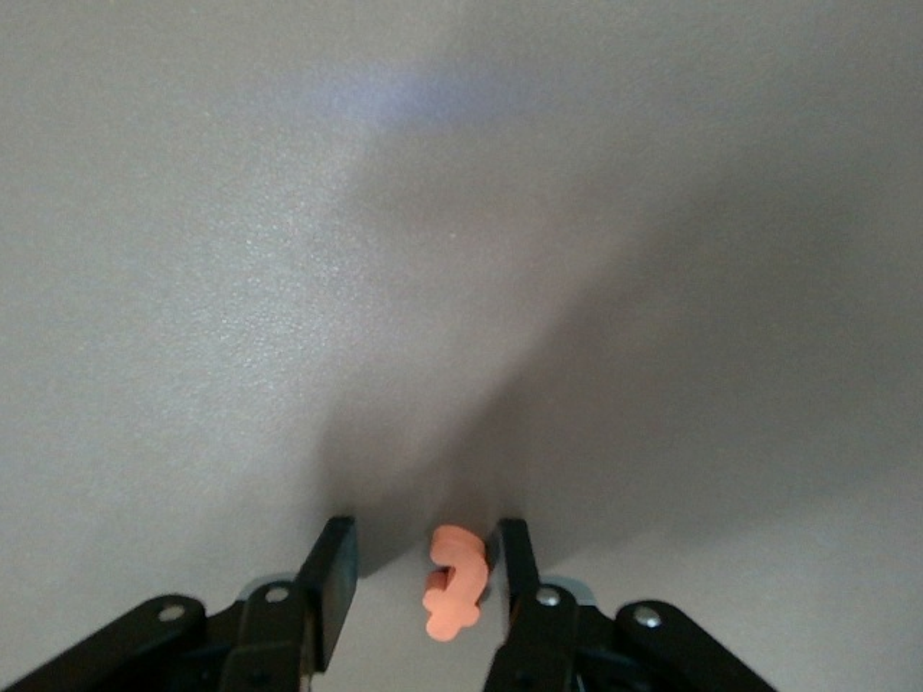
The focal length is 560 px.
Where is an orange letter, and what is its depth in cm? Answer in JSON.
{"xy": [453, 583], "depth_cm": 15.0}
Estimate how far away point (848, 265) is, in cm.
13.7
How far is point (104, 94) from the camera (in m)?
0.136
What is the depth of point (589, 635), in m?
0.110
